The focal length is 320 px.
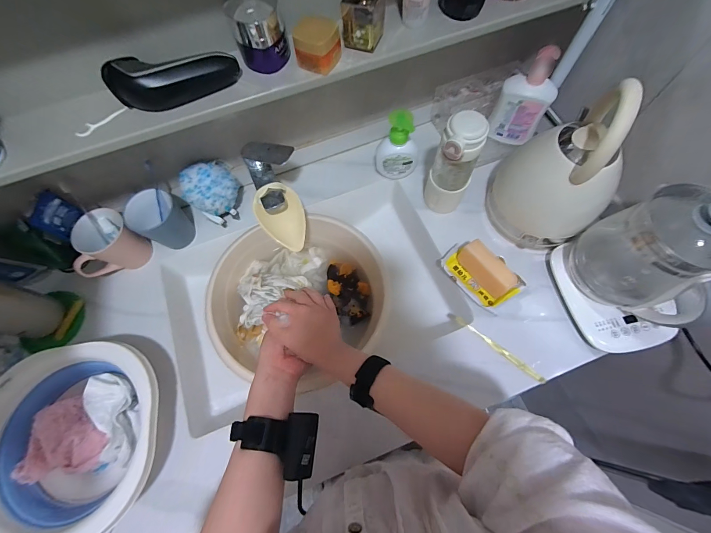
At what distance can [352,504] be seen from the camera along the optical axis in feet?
1.107

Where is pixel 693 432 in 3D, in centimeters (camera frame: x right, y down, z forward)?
(73.1, 36.0, 69.3)

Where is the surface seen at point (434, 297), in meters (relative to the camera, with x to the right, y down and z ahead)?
(0.171, 0.066, 0.692)

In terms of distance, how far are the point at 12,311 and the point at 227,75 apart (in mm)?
530

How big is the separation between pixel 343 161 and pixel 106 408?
0.637 meters

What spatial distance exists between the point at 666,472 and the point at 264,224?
112.7 centimetres

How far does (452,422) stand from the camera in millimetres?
326

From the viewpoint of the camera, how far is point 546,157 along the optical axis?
20.69 inches

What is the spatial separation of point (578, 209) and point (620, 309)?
0.633 feet

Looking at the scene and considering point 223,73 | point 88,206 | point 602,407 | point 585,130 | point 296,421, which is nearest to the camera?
point 296,421

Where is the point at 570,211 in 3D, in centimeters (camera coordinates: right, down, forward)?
(35.7, -9.2, 53.0)

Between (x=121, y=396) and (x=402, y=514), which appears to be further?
(x=121, y=396)

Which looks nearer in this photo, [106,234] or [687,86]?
[687,86]

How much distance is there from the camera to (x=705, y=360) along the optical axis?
1.820 feet

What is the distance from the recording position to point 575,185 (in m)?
0.499

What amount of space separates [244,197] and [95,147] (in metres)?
0.296

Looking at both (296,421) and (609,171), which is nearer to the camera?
(296,421)

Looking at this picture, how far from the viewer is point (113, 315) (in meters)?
0.632

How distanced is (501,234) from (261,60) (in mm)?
518

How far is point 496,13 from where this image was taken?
0.467m

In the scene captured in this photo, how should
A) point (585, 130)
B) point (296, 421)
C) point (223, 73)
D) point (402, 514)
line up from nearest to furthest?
point (402, 514)
point (296, 421)
point (223, 73)
point (585, 130)

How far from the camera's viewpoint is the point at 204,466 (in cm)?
54.0

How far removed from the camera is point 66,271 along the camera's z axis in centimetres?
65.3
